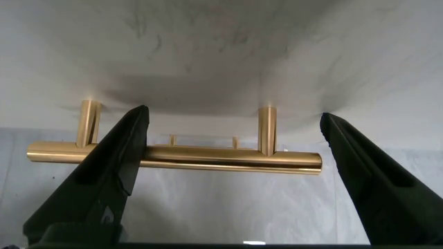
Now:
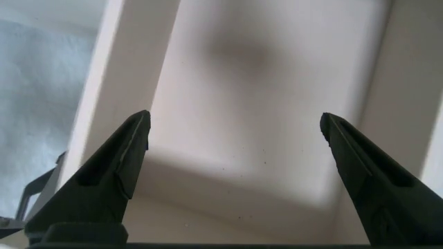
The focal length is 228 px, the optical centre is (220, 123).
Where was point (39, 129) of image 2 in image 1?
out of view
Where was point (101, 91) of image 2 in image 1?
out of view
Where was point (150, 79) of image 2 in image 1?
out of view
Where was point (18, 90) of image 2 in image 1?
out of view
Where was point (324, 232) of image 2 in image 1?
out of view
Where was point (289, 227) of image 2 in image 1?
out of view
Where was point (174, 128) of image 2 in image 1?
out of view
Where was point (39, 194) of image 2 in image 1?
out of view
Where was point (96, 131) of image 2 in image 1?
out of view
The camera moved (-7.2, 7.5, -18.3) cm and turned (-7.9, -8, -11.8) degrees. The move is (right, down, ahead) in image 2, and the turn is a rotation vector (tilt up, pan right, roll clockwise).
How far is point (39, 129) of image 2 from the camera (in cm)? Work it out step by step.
In image 1: out of view, so can't triangulate
Depth ≈ 83.2 cm
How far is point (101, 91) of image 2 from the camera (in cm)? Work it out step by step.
In image 1: out of view, so can't triangulate
Depth ≈ 26.3 cm
